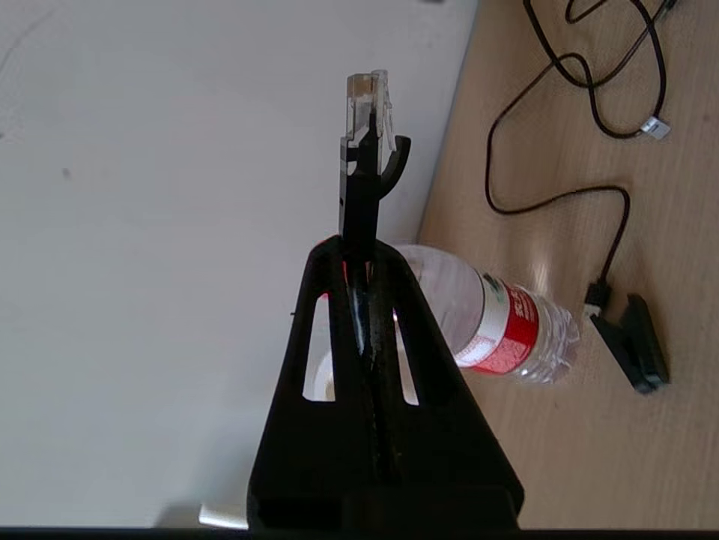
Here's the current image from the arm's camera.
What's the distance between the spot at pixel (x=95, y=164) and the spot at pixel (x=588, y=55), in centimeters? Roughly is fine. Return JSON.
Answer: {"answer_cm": 41}
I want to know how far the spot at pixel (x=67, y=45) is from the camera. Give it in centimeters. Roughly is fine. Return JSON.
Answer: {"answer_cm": 33}
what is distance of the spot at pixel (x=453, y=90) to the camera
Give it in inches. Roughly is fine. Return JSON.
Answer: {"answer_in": 22}
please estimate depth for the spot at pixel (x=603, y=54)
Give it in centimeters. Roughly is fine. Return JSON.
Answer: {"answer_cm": 43}
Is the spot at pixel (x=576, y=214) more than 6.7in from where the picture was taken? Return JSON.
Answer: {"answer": true}
